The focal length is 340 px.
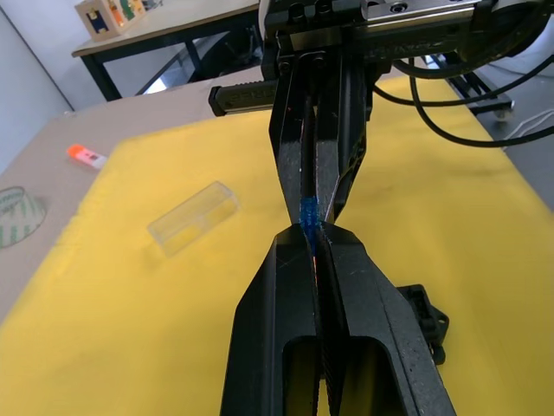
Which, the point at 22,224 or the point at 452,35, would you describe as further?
the point at 22,224

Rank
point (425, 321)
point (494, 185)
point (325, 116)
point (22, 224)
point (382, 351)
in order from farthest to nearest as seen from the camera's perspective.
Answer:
point (22, 224), point (494, 185), point (425, 321), point (325, 116), point (382, 351)

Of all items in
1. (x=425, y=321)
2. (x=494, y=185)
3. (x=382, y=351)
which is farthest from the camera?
(x=494, y=185)

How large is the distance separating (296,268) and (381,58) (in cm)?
10.7

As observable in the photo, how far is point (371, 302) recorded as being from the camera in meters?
0.07

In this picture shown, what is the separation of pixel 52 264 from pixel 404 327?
0.42 m

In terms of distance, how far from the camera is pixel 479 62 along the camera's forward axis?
0.14 metres

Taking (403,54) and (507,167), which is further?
(507,167)

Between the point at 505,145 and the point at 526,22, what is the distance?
23.9 centimetres

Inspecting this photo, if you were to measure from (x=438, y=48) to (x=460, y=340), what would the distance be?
0.17 m

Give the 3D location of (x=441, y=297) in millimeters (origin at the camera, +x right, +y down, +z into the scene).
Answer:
(115, 64, 237)

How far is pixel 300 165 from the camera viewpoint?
12.1 centimetres

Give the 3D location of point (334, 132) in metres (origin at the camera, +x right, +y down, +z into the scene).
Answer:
(0.021, -0.025, 0.121)

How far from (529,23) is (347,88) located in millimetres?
70

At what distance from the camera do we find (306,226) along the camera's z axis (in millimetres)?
97

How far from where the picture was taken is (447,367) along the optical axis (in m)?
0.20

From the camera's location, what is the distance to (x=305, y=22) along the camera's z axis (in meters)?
0.13

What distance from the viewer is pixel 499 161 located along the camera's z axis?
320 millimetres

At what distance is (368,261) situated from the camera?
0.07 meters

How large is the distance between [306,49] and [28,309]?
0.36 metres

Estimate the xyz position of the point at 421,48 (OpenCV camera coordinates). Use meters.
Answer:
(0.057, -0.061, 0.134)

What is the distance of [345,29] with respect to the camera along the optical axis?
13.2 cm

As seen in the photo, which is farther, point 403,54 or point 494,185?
point 494,185
